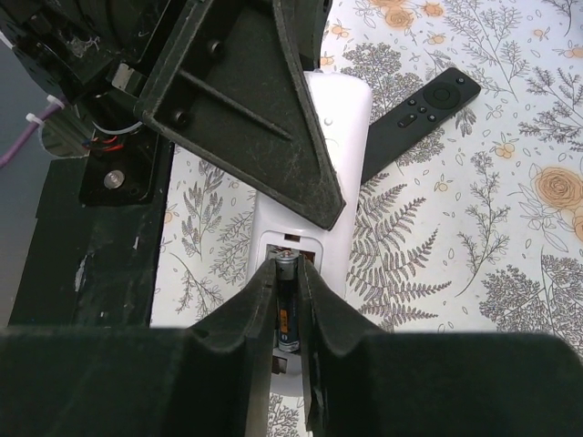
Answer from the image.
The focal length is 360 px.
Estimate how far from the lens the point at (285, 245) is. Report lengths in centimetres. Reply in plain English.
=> Roughly 14.8 cm.
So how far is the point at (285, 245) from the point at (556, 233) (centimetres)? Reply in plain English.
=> Roughly 24.3 cm in a straight line.
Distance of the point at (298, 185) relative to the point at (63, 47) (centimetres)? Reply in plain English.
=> My estimate is 21.7 cm.
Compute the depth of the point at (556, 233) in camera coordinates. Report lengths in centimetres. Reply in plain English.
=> 27.5 cm or so.
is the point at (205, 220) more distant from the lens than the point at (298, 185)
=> Yes.
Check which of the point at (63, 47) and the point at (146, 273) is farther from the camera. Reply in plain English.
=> The point at (146, 273) is the more distant one.
